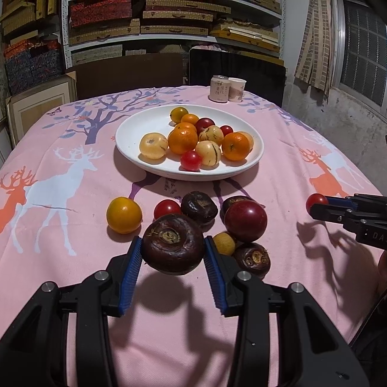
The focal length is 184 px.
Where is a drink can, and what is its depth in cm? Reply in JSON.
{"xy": [218, 88], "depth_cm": 51.0}
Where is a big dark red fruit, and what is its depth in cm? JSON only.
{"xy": [245, 220], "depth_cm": 15.1}
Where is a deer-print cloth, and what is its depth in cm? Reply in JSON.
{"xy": [40, 193], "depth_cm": 22.7}
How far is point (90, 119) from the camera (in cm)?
42.9
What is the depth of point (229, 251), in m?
0.157
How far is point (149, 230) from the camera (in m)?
0.117
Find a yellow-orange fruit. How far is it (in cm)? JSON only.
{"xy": [124, 215], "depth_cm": 17.4}
